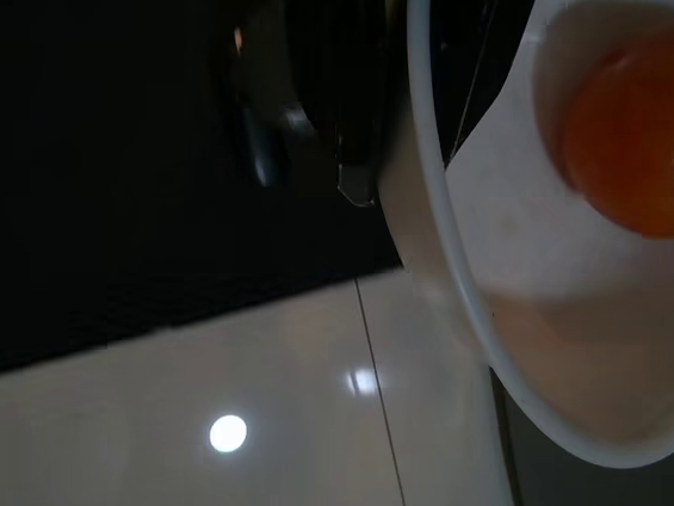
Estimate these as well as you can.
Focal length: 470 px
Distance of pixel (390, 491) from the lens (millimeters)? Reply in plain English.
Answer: Roughly 702 millimeters.
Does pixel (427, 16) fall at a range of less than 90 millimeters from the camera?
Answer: Yes
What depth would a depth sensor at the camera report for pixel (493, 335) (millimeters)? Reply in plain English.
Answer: The camera is 68 millimeters from pixel (493, 335).
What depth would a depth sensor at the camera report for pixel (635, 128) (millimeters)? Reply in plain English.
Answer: It's roughly 113 millimeters from the lens.
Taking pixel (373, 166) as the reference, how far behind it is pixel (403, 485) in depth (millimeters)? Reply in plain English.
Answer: The gap is 627 millimeters.
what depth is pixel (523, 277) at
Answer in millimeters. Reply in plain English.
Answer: It's roughly 132 millimeters from the lens.
